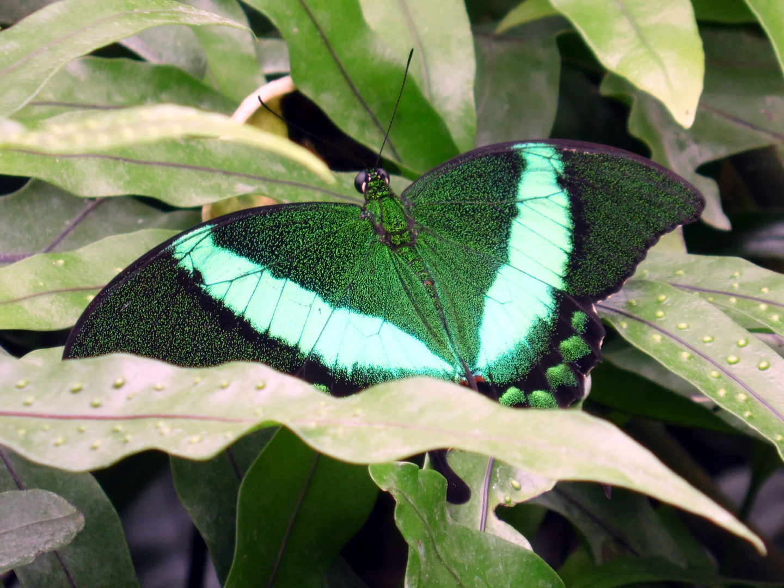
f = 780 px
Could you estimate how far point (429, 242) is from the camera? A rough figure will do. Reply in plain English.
12 cm from the camera.
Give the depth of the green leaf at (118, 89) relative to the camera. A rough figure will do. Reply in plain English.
Close to 12 cm.
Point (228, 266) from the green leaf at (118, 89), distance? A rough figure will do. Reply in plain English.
Just about 4 cm.
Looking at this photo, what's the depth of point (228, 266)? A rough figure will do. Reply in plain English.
Somewhere near 10 cm.
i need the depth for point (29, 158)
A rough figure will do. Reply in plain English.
10 cm from the camera.
